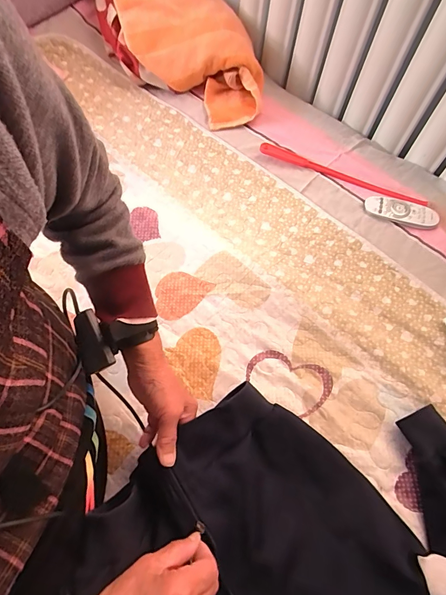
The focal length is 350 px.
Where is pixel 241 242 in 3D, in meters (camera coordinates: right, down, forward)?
(0.034, -0.100, 0.622)

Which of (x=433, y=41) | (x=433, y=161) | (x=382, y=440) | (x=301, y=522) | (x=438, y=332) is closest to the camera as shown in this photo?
(x=301, y=522)

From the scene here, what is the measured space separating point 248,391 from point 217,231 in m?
0.306

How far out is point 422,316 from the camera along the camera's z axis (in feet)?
1.872

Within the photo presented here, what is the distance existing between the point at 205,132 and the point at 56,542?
72.7cm

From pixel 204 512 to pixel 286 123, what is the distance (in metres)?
0.731

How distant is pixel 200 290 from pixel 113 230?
9.75 inches

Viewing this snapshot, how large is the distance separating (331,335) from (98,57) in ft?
2.796

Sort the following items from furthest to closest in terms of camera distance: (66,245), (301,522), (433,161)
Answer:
(433,161), (301,522), (66,245)

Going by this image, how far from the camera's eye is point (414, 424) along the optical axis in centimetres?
47.4

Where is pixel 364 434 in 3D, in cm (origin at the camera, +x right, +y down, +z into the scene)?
(20.5, 19.7, 49.7)

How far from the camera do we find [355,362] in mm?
538

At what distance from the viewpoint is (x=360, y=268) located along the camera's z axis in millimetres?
604

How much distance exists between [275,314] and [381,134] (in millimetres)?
577

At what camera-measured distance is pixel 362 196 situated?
2.171ft

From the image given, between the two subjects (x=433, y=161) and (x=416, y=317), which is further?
(x=433, y=161)

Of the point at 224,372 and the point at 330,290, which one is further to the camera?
the point at 330,290

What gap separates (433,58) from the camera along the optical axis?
2.227 ft

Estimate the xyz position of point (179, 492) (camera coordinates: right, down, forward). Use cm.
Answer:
(-4.9, 22.2, 39.5)

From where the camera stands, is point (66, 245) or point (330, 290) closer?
point (66, 245)

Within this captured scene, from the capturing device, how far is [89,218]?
35.3cm

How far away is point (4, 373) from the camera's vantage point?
0.212 metres

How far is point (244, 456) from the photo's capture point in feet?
1.407
